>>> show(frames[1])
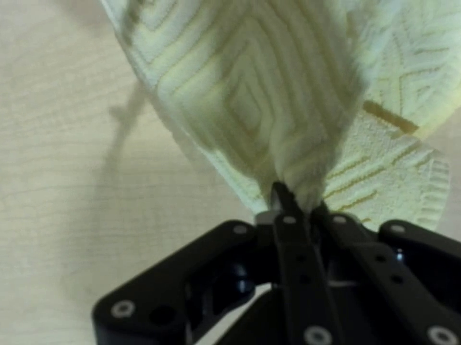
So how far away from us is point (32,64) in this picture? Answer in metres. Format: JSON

{"value_m": 0.239}

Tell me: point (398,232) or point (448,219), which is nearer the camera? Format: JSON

{"value": "point (398,232)"}

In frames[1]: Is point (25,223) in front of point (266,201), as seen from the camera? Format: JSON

{"value": false}

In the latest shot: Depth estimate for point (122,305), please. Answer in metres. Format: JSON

{"value_m": 0.087}

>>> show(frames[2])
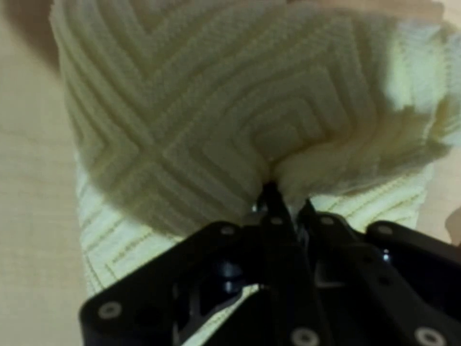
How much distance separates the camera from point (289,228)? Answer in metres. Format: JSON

{"value_m": 0.125}

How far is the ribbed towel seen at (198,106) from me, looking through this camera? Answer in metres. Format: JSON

{"value_m": 0.151}

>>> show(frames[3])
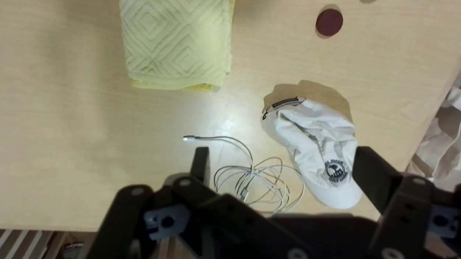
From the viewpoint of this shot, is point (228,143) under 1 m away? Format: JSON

{"value": true}

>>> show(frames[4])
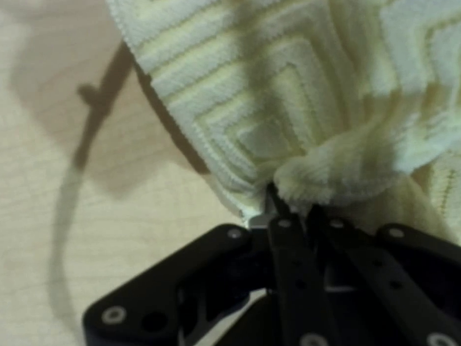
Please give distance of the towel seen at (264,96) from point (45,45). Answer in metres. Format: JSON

{"value_m": 0.117}

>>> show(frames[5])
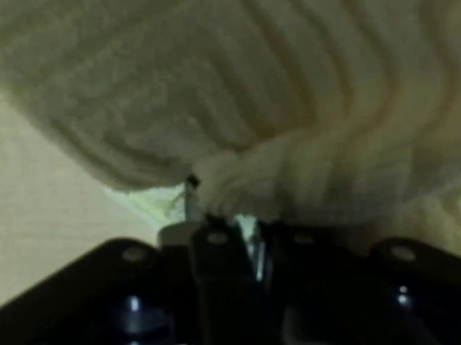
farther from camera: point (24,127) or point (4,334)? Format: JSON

{"value": "point (24,127)"}

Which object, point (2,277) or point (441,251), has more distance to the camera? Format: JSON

{"value": "point (2,277)"}

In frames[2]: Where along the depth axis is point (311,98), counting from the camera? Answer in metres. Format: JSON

{"value_m": 0.153}

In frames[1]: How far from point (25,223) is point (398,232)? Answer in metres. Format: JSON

{"value_m": 0.268}

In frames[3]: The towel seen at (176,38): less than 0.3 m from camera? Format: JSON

{"value": false}

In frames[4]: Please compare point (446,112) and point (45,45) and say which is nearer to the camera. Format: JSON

{"value": "point (446,112)"}

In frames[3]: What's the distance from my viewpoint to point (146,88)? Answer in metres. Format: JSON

{"value_m": 0.455}

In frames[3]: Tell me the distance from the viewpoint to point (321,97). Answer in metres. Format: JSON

{"value_m": 0.492}

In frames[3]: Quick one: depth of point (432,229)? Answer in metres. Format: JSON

{"value_m": 0.112}

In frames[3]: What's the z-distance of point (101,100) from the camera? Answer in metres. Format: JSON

{"value_m": 0.469}

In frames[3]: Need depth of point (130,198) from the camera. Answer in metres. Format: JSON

{"value_m": 0.104}

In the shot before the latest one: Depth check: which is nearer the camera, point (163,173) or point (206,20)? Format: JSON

{"value": "point (206,20)"}

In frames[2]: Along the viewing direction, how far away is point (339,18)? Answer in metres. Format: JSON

{"value_m": 0.143}

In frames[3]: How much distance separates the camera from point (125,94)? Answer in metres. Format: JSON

{"value_m": 0.468}

